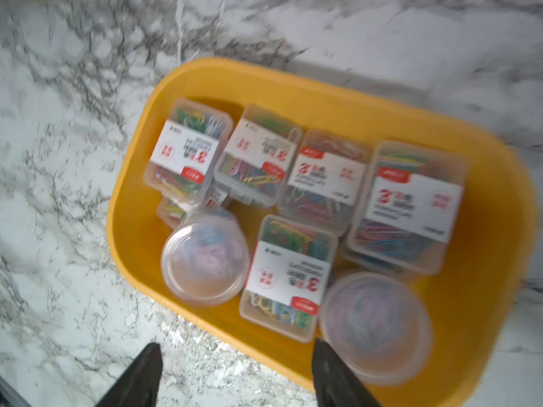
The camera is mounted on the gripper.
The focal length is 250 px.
(1) How far past the fingertips, in the pointing direction, is the yellow tray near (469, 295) (inches)? Round it.
Solution: 2 in
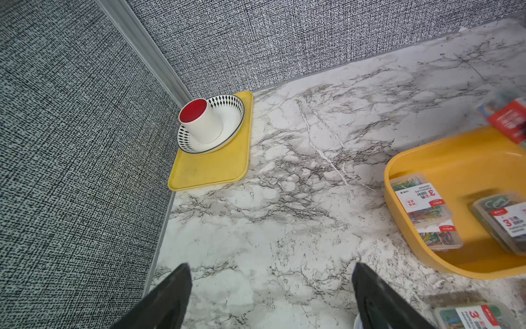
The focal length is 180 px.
(2) How far past the fingertips, in the pointing direction, is the yellow tray near (474, 165) (inches)? Round it.
Solution: 8 in
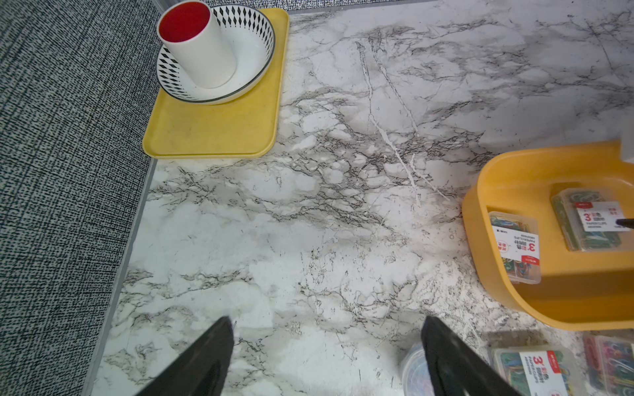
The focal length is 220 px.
(3) How far past the fingertips, in the pointing direction, is the red-lined white cup (inches)? Round it.
Solution: 13 in
